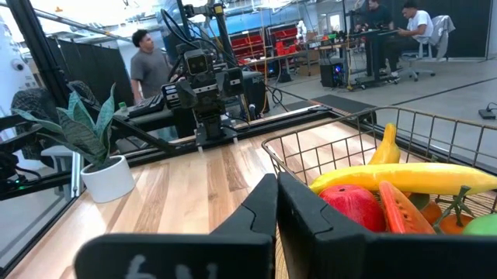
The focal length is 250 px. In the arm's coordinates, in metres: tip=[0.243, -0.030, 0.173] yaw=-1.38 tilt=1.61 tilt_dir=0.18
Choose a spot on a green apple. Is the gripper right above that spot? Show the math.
Green apple: at (482, 227)
Spot straight below the gripper: below the image
Gap right in the image ≈ 0.168 m
Gap up in the image ≈ 0.081 m
Image right, in the arm's axes = (cos(yaw), sin(yaw)) = (cos(-1.38), sin(-1.38)) = (0.190, -0.982)
Image up, in the arm's axes = (-sin(yaw), cos(yaw)) = (0.982, 0.190)
Move = gap right × image right + gap up × image up = 0.168 × (0.190, -0.982) + 0.081 × (0.982, 0.190) = (0.111, -0.150) m
New position = tip + move = (0.243, -0.030) + (0.111, -0.150) = (0.354, -0.180) m
Length of the move = √(0.111² + (-0.150)²) = 0.187 m
Lined up (within 0.02 m)? 0.187 ≥ 0.02, so no
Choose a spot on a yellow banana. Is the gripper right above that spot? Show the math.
Yellow banana: at (439, 178)
Spot straight below the gripper: below the image
Gap right in the image ≈ 0.176 m
Gap up in the image ≈ 0.142 m
Image right, in the arm's axes = (cos(yaw), sin(yaw)) = (cos(-1.38), sin(-1.38)) = (0.190, -0.982)
Image up, in the arm's axes = (-sin(yaw), cos(yaw)) = (0.982, 0.190)
Move = gap right × image right + gap up × image up = 0.176 × (0.190, -0.982) + 0.142 × (0.982, 0.190) = (0.173, -0.146) m
New position = tip + move = (0.243, -0.030) + (0.173, -0.146) = (0.416, -0.176) m
Length of the move = √(0.173² + (-0.146)²) = 0.226 m
Lined up (within 0.02 m)? 0.226 ≥ 0.02, so no
